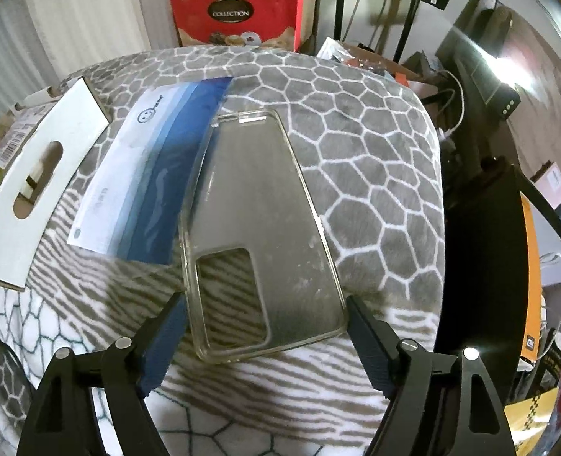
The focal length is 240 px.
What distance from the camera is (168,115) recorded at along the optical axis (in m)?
0.17

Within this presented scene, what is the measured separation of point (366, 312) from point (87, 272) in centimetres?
16.5

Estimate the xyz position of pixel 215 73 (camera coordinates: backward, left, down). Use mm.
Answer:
(-198, 64, -159)

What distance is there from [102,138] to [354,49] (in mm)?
627

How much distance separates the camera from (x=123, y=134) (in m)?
0.16

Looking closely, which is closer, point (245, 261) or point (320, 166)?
point (245, 261)

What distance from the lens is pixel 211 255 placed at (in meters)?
0.13

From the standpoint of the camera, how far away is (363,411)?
0.310 feet

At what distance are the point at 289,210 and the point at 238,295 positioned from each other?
0.190ft

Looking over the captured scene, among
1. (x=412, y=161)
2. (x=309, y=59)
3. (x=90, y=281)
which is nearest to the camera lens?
(x=90, y=281)

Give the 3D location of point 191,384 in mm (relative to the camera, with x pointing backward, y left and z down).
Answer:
(-96, 45, 82)

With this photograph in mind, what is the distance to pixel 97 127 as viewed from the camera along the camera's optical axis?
0.15 meters

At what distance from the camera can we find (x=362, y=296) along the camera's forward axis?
0.402 ft

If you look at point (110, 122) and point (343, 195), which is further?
point (110, 122)

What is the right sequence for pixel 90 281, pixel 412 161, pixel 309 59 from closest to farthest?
1. pixel 90 281
2. pixel 412 161
3. pixel 309 59

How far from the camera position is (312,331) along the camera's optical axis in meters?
0.11

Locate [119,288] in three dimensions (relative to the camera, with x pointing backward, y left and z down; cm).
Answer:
(-11.3, 9.5, 3.6)

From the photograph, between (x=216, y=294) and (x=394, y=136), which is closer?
(x=216, y=294)

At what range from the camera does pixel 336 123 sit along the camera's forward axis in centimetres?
17.4

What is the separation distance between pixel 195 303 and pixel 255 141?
0.12m

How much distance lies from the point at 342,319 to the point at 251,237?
0.07m

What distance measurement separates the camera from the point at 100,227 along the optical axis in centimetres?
12.7

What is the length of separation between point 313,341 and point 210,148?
0.14 meters
